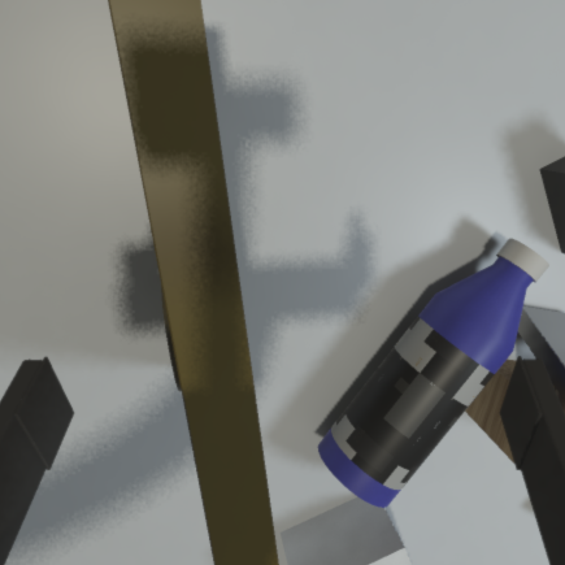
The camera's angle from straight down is 20°.
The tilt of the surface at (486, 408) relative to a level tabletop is 90°.
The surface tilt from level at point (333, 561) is 90°.
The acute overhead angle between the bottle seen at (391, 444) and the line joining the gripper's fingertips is 52°.
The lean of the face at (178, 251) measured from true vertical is 90°.
